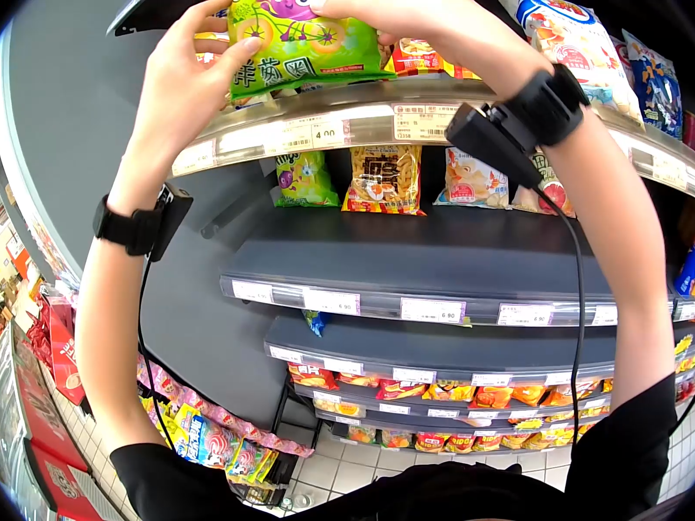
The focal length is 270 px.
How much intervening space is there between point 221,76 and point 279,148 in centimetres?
11.9

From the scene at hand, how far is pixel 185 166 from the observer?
308mm

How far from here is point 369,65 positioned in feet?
0.596

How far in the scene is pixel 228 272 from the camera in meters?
0.523

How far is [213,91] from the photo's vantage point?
0.145m

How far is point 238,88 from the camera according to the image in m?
0.211

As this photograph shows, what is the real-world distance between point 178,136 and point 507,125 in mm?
210

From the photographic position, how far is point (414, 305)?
39.6cm

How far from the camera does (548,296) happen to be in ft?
1.141

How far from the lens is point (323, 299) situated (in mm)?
443

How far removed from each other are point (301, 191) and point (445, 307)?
1.367 feet

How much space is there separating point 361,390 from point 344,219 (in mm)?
551

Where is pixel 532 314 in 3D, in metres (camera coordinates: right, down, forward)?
(0.286, 0.083, 0.337)

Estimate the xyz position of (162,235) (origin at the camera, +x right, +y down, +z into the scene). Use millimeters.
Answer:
(-167, -22, 200)

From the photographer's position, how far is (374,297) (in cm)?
41.6

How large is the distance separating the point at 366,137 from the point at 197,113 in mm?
151

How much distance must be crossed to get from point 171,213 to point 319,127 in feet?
0.530

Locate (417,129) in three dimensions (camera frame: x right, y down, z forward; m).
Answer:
(0.062, -0.117, 0.215)
